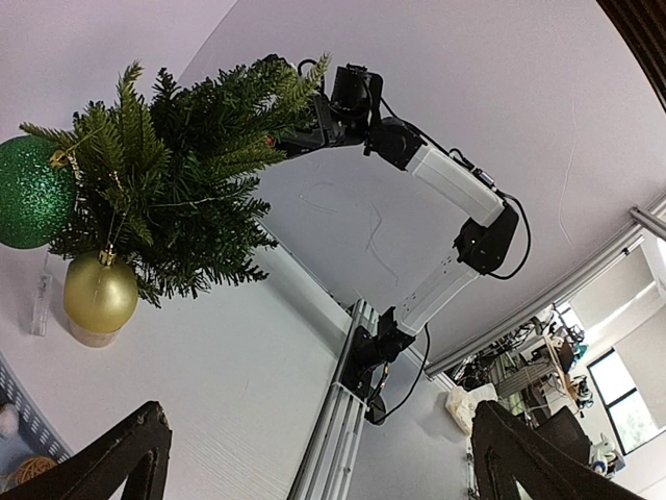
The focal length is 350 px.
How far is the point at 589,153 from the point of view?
25.04 inches

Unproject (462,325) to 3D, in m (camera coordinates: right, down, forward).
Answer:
(0.374, 0.217, 0.887)

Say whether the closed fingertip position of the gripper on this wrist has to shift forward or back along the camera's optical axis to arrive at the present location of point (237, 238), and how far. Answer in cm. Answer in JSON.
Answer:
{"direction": "forward", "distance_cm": 15.8}

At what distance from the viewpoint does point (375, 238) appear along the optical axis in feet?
2.80

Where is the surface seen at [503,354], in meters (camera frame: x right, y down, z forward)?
(1.782, 1.090, 3.092)

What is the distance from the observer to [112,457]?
0.06m

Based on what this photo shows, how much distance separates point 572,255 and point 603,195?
170 mm

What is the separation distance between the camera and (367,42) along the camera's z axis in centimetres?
67.7

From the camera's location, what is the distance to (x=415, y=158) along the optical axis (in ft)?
1.64

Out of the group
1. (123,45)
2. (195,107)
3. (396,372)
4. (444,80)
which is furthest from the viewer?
(396,372)

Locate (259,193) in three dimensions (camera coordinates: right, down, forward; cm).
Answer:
(-15.9, -12.8, 87.3)

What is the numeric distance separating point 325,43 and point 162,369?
709 millimetres

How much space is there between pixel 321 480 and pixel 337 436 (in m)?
0.10

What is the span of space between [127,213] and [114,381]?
1.010 feet

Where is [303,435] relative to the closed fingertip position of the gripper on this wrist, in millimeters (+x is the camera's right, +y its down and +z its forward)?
(-33, 273, 451)

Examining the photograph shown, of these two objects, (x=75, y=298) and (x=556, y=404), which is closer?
(x=75, y=298)

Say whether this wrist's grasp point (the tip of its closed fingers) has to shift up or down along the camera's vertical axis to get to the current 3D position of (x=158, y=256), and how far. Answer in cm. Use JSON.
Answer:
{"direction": "up", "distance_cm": 4.4}

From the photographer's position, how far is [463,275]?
0.59 m

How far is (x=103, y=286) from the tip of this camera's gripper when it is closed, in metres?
0.18

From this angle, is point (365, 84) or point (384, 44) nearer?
point (365, 84)

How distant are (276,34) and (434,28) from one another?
35.3cm

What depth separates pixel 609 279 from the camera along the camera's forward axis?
3.89 meters

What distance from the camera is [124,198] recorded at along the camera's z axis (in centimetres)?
18.5

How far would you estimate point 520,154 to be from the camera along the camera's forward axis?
0.69m

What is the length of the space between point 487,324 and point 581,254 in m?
0.31

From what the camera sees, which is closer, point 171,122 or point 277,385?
point 171,122

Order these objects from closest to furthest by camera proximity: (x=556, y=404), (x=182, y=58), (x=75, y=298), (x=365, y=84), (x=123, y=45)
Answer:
(x=75, y=298)
(x=365, y=84)
(x=123, y=45)
(x=182, y=58)
(x=556, y=404)
